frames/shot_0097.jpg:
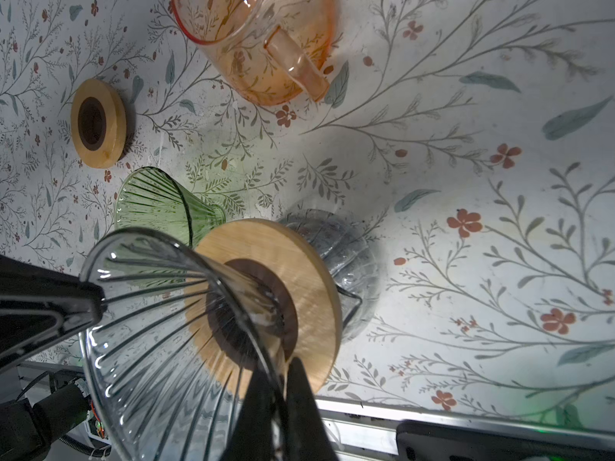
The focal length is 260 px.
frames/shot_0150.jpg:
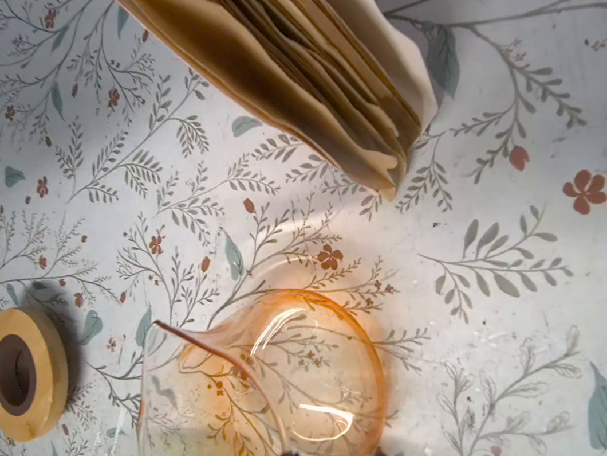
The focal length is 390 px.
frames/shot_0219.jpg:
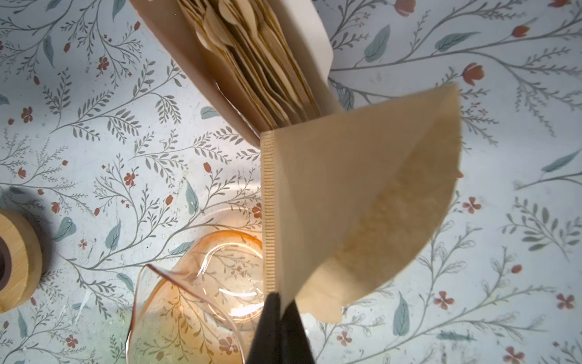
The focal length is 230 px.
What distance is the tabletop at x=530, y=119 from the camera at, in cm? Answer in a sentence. The z-distance from the camera to the tabletop at x=530, y=119 is 18.1 centimetres.
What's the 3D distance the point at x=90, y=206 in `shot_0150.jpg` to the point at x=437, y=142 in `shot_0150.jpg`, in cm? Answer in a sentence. The point at x=90, y=206 in `shot_0150.jpg` and the point at x=437, y=142 in `shot_0150.jpg` sit about 27.1 centimetres from each other.
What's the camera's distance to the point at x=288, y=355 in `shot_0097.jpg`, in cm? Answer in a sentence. The distance from the camera to the point at x=288, y=355 in `shot_0097.jpg` is 13.4 centimetres.
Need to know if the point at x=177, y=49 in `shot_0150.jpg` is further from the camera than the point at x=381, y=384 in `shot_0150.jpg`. No
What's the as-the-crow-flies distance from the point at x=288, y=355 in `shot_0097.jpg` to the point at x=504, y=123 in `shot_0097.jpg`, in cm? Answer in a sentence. The estimated distance from the point at x=504, y=123 in `shot_0097.jpg` to the point at x=288, y=355 in `shot_0097.jpg` is 19.1 centimetres.
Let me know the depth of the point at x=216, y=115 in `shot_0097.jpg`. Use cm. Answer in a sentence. Seen from the camera, the point at x=216, y=115 in `shot_0097.jpg` lies at a depth of 25.8 centimetres.
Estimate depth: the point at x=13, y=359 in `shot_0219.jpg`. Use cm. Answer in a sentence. The distance between the lens and the point at x=13, y=359 in `shot_0219.jpg` is 25.2 centimetres.
